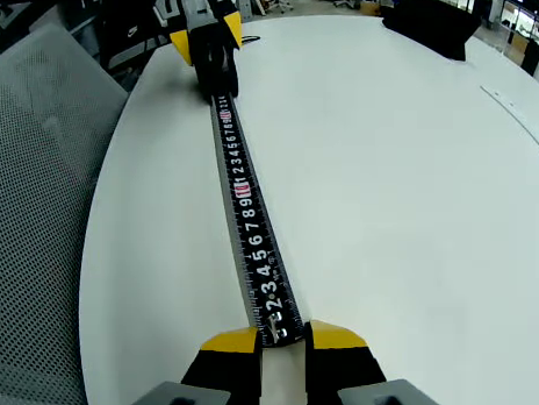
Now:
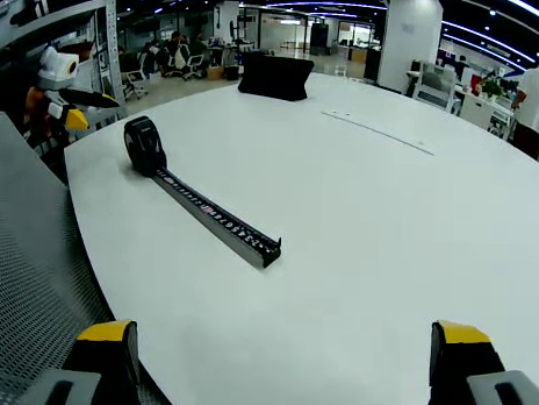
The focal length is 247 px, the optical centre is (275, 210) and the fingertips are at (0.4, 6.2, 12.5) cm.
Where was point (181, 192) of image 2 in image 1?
[227, 139]
